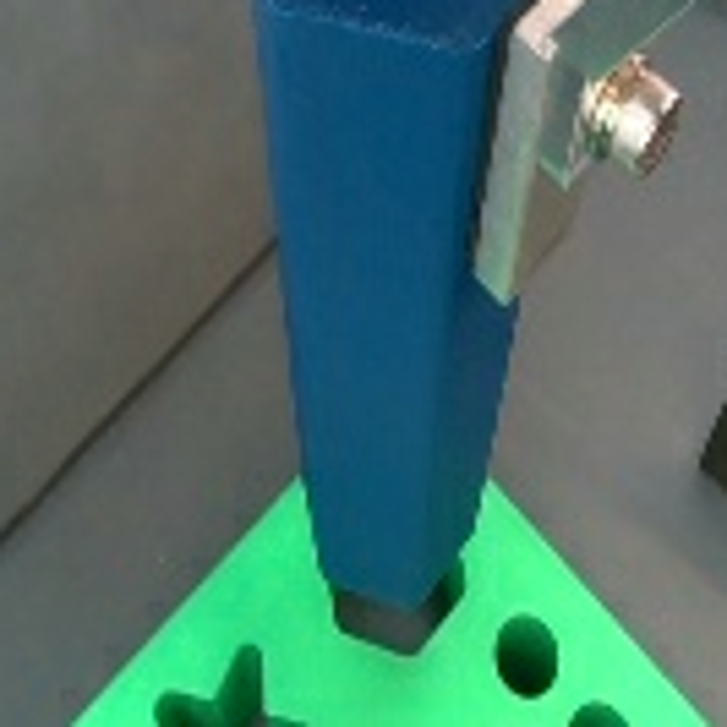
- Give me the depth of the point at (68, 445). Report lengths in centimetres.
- The point at (68, 445) sits about 38.7 cm away.
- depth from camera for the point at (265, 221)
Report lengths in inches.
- The camera is 17.1 in from the point at (265, 221).
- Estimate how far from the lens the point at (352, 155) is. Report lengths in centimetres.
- 13.0 cm.
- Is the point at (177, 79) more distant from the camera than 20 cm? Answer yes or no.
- yes
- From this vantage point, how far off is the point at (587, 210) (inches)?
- Looks like 17.6 in.
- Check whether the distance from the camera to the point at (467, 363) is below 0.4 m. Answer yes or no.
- yes
